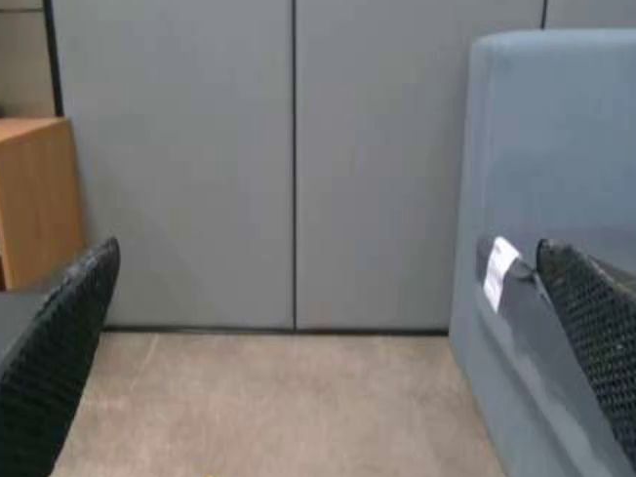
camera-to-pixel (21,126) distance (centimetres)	99.2
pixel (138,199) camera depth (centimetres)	116.2
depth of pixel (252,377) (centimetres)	111.2
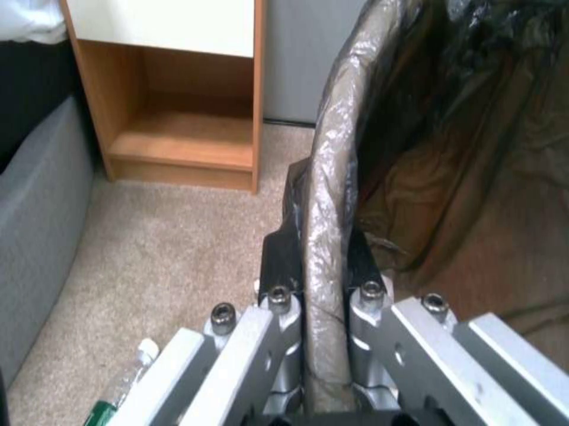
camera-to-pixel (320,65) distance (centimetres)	91.2
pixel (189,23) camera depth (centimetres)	54.3
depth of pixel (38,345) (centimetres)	50.3
